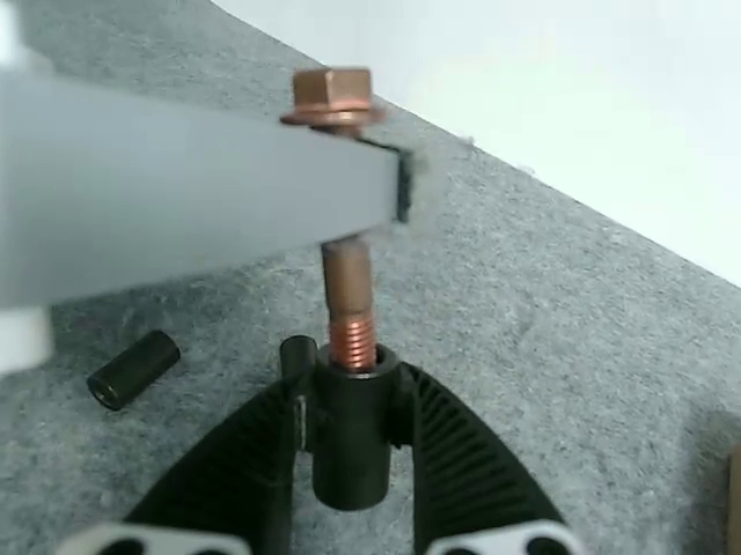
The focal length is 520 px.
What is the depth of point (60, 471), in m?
0.19
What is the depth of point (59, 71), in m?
0.42
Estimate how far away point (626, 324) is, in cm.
33.6
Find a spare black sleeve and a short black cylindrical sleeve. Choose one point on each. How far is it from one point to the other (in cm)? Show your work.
Spare black sleeve: at (133, 371), depth: about 21.6 cm
Short black cylindrical sleeve: at (347, 434), depth: about 10.7 cm
Gap in the image plane: about 9.6 cm
Depth gap = 21.6 - 10.7 = 10.9 cm
Straight-line distance = sqrt(gap in the image plane^2 + depth gap^2) = sqrt(9.6^2 + 10.9^2) = 14.5 cm
